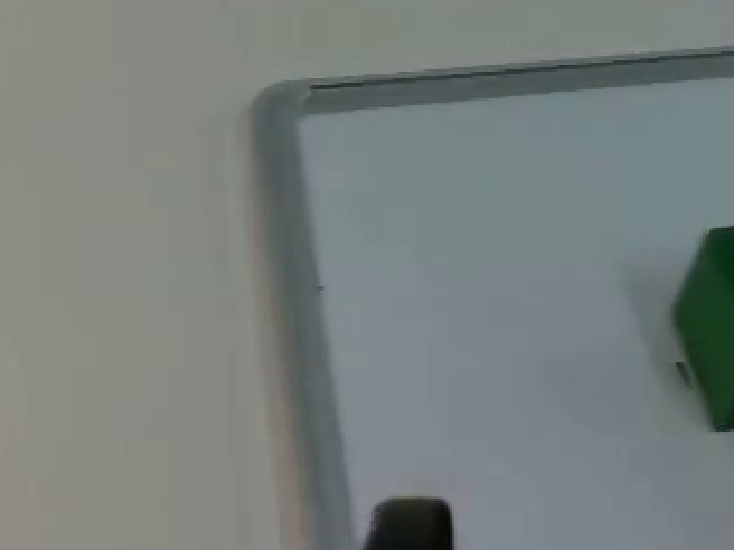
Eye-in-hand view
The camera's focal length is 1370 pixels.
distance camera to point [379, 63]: 55 centimetres.
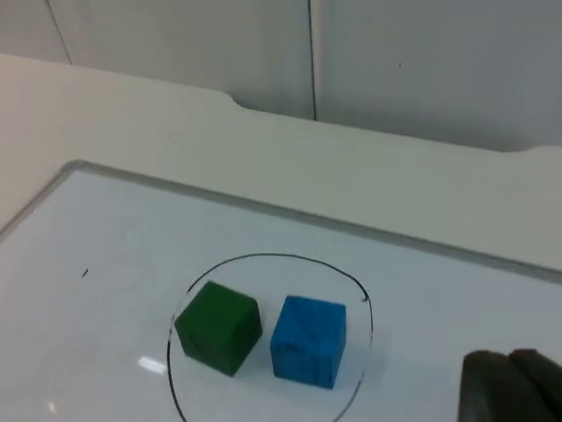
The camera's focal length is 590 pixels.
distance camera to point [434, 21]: 64 centimetres.
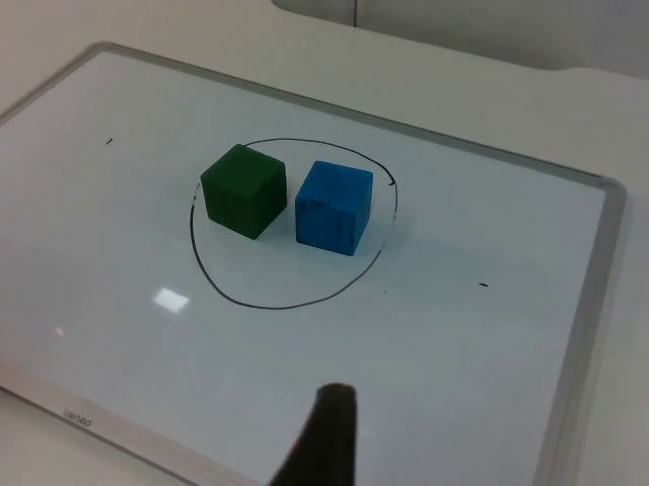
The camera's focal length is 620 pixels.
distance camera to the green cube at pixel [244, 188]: 48 centimetres.
